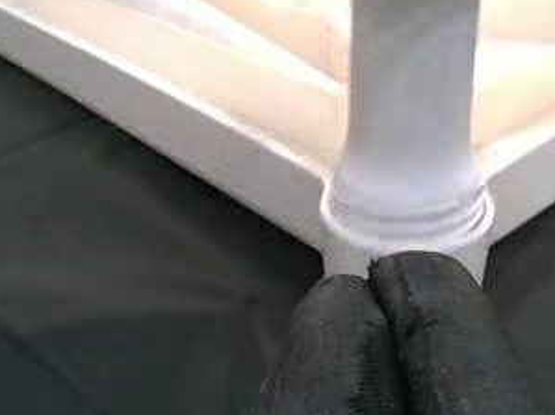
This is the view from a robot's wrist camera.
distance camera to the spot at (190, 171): 353 millimetres
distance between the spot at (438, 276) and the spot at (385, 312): 8 millimetres
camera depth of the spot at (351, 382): 67 millimetres
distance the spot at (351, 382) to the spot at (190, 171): 291 millimetres
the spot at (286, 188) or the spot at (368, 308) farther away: The spot at (286, 188)
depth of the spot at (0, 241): 321 millimetres
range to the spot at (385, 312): 82 millimetres
